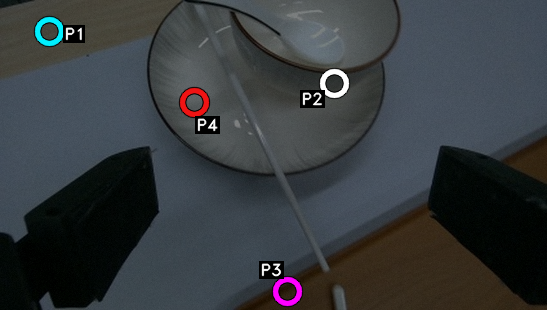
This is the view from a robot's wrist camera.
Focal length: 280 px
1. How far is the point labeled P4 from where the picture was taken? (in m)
0.219 m
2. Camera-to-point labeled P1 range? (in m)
0.264 m
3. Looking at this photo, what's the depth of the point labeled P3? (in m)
0.184 m
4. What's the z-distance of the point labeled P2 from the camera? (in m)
0.177 m
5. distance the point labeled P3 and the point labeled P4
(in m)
0.153 m
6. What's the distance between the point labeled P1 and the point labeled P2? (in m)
0.275 m
